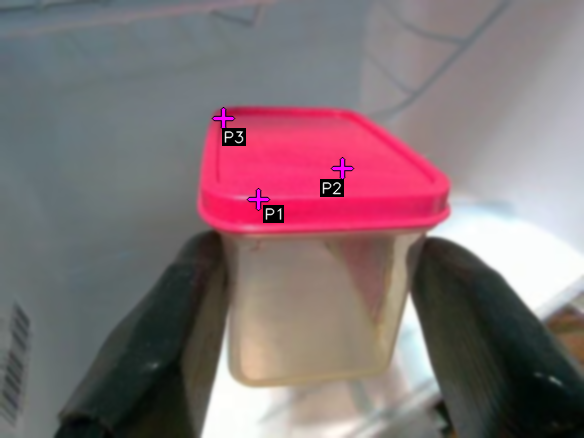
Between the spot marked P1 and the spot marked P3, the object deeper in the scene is the spot marked P3.
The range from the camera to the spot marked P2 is 0.10 m.
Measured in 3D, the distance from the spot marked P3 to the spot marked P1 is 0.08 m.
